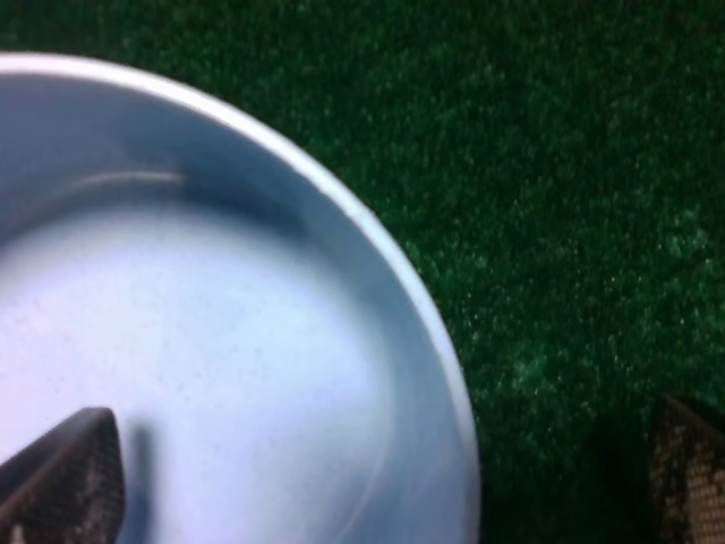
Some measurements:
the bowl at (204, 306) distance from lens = 0.142 meters
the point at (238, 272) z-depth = 0.141 meters
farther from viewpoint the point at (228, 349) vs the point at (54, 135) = The point at (228, 349)
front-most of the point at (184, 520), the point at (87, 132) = The point at (87, 132)
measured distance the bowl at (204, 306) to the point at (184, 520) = 0.046 meters
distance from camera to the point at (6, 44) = 0.139 meters
